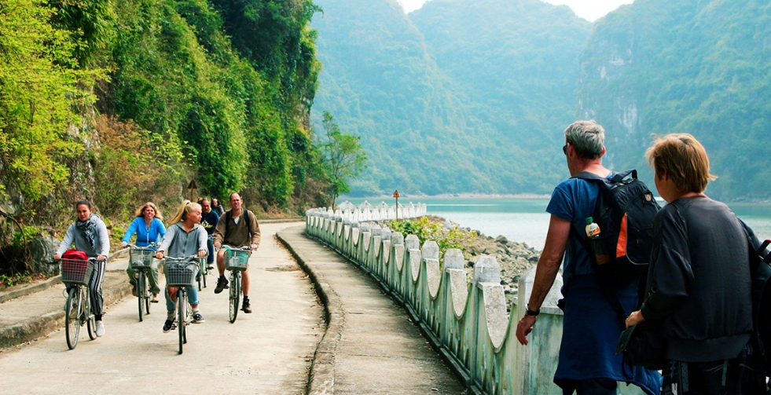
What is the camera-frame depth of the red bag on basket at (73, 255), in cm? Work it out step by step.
Edge pixels: (62, 255), (88, 256)
True size parallel to the image plane: about 30.3 cm
Size in pixels = sqrt((88 - 62)^2 + (256 - 255)^2) = 26 px
Focal length: about 740 px
Distance = focal length * true size / size in pixels = 740 * 30.3 / 26 = 862.4 cm
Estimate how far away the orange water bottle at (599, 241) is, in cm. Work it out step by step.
Edge pixels: (588, 217), (604, 264)
True size parallel to the image plane: about 25.6 cm
Size in pixels = sqrt((604 - 588)^2 + (264 - 217)^2) = 50 px
Distance = focal length * true size / size in pixels = 740 * 25.6 / 50 = 378.9 cm
